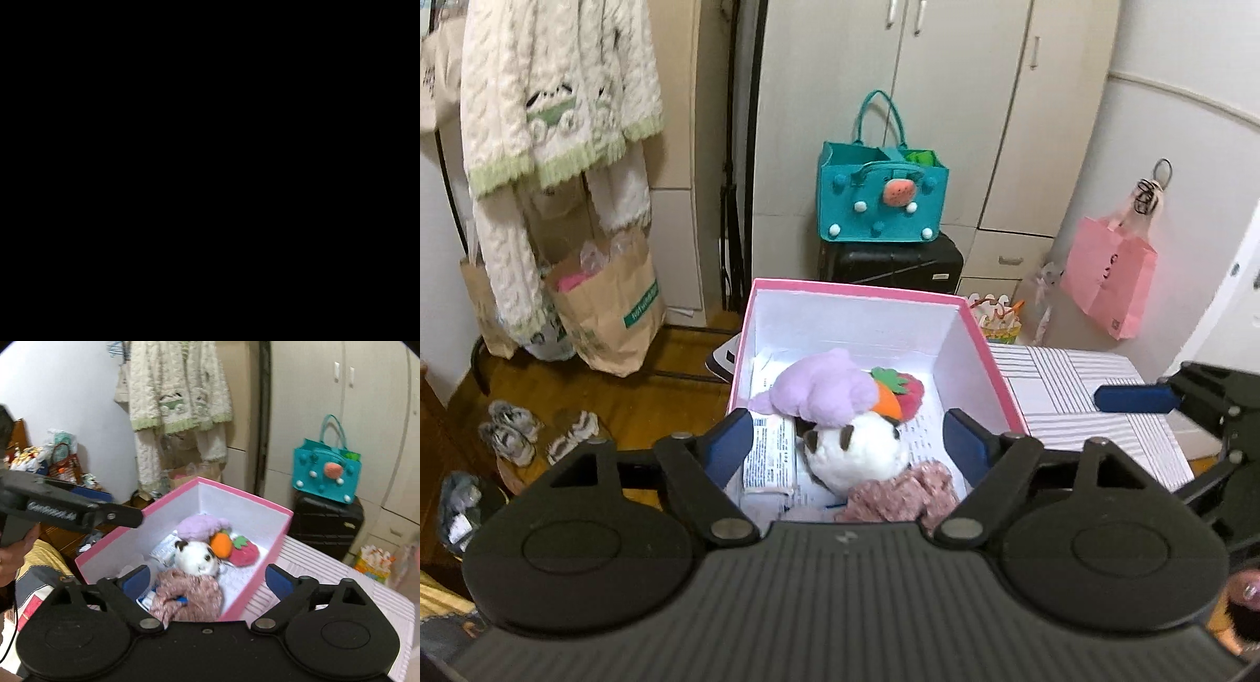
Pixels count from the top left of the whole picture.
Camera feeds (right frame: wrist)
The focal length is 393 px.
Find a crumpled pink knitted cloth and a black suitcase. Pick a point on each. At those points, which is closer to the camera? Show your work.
Crumpled pink knitted cloth: at (898, 496), depth ~ 24.3 cm
Black suitcase: at (890, 260), depth ~ 91.3 cm
Comparison: 24.3 < 91.3
Closer: crumpled pink knitted cloth
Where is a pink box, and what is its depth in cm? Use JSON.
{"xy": [856, 291], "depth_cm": 35.7}
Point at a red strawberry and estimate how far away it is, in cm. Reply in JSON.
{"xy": [911, 394], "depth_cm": 35.6}
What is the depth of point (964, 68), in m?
0.823
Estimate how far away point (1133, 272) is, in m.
0.802
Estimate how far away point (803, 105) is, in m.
0.842
